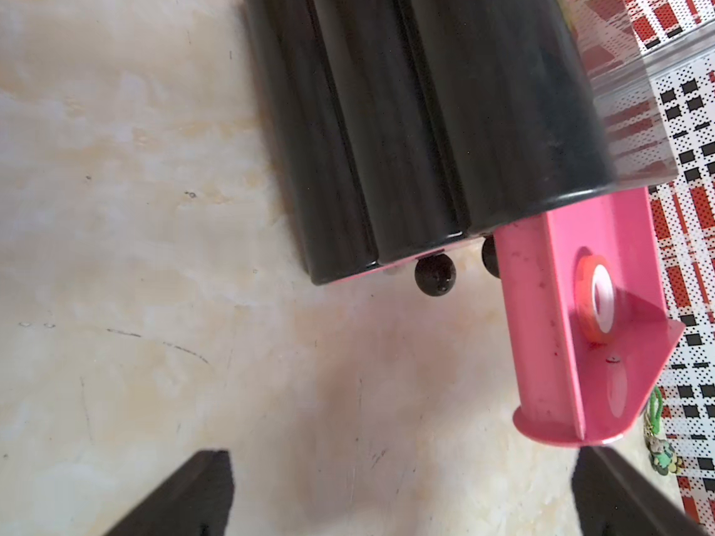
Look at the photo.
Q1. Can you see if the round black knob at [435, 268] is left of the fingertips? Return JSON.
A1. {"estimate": false}

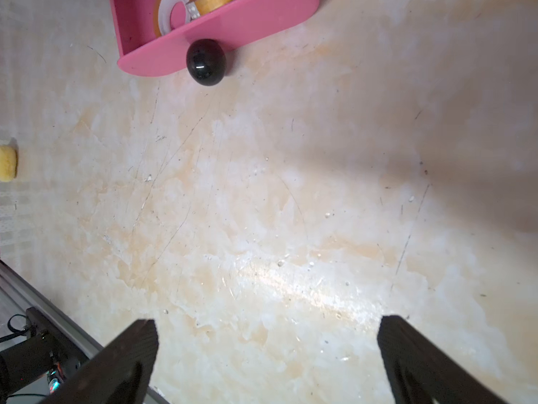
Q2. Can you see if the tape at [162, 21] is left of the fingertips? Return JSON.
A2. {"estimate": true}

